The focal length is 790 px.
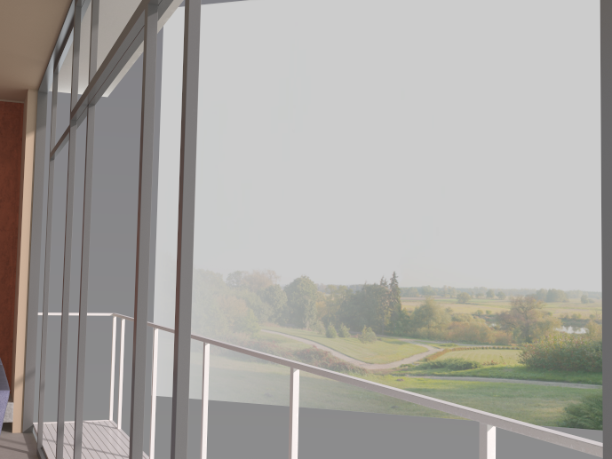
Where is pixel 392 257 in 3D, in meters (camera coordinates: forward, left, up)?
(23.26, -2.52, -0.81)

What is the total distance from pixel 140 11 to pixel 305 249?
21.2 metres

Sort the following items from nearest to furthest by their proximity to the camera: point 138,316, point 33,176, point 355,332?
point 138,316
point 33,176
point 355,332

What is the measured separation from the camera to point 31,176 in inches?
283

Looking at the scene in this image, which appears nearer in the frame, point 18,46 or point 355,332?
point 18,46

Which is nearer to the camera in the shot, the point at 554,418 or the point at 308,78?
the point at 554,418

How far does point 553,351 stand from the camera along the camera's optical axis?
21.9 metres

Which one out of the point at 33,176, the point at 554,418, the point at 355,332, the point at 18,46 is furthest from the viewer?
the point at 355,332

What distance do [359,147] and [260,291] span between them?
533 centimetres

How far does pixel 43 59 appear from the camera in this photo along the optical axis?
6.23m

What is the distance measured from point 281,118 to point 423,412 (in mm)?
9773

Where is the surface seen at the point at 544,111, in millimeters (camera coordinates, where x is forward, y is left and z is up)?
(22365, -6637, 3303)

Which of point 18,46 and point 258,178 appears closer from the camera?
point 18,46

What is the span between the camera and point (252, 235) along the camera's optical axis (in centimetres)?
2450

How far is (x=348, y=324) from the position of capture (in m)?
23.5

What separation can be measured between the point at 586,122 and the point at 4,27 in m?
19.4

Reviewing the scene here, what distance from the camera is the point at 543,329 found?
21976mm

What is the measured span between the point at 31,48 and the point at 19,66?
575mm

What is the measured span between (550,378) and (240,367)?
9.02 m

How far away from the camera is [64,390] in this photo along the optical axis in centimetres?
462

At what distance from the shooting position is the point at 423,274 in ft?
75.4

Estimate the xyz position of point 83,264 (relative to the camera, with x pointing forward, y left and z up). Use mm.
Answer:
(4225, 1206, -188)

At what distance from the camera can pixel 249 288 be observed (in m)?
24.4
